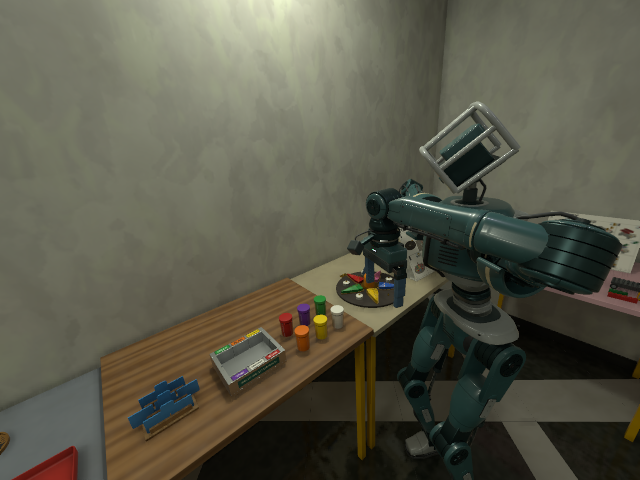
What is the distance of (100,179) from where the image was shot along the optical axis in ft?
3.024

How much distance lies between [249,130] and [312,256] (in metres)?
0.796

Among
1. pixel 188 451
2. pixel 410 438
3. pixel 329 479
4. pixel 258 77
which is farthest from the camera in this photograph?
pixel 410 438

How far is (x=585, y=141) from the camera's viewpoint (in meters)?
1.606

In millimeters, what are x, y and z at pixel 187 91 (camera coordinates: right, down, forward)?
(-516, -578, 1028)

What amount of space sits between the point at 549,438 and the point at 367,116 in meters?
2.065

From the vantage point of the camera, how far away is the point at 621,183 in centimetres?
154.2

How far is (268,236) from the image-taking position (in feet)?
4.631

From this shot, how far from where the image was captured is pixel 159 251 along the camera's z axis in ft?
3.581

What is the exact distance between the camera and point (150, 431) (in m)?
0.723

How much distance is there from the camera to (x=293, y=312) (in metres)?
1.216

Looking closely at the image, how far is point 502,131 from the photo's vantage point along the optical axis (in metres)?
0.634

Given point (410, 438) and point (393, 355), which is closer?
point (410, 438)

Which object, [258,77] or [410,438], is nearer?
[258,77]

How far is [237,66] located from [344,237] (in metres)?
1.117

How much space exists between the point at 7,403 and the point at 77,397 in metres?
0.226

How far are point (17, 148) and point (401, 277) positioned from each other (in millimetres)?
1150

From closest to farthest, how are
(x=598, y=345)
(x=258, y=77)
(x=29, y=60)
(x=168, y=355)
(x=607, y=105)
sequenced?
(x=29, y=60), (x=168, y=355), (x=258, y=77), (x=607, y=105), (x=598, y=345)

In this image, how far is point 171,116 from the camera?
3.323 feet

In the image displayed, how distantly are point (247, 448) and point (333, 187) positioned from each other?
61.30 inches

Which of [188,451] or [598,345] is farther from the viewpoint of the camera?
[598,345]

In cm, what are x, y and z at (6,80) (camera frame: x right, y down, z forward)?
(-88.4, -45.0, 74.5)

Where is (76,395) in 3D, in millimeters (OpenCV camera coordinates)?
(-849, 542, 921)
